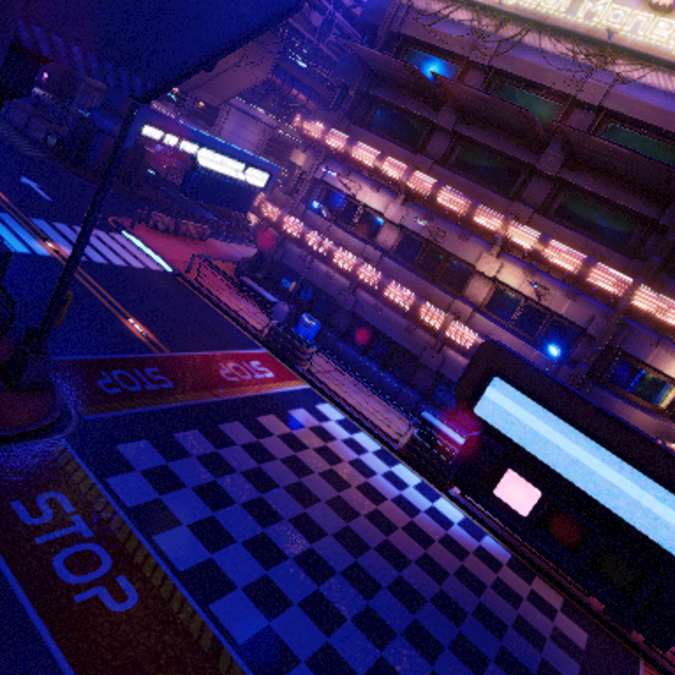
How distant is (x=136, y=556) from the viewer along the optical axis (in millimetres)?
11201

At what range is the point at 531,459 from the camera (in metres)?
6.34

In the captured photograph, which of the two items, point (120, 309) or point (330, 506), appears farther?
point (120, 309)

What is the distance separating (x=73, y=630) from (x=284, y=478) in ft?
24.6

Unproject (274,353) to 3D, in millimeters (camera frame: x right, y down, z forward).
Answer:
(-2743, 590, 24145)

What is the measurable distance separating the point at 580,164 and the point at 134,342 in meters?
17.9

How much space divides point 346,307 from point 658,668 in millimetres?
17065

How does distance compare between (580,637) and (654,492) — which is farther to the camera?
(580,637)

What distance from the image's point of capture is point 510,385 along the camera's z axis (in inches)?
254

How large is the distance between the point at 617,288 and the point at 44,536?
1935cm

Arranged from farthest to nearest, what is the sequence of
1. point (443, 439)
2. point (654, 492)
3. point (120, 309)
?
point (443, 439) > point (120, 309) > point (654, 492)

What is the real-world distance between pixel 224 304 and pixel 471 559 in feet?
49.1

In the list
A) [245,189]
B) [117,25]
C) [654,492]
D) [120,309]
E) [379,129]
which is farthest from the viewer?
[379,129]

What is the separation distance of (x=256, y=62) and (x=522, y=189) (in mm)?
22301

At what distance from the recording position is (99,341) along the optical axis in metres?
17.7

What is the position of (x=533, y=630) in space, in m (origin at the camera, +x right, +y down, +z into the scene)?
(5.21, 7.75, 15.96)

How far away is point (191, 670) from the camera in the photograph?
9.76 m

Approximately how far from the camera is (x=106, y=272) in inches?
902

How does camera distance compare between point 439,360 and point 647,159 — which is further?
point 439,360

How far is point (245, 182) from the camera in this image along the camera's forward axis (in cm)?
1561

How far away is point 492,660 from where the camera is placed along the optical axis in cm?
1401

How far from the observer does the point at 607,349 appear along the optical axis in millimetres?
22024

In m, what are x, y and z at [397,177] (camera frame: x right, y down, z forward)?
(2.67, -7.28, 24.94)
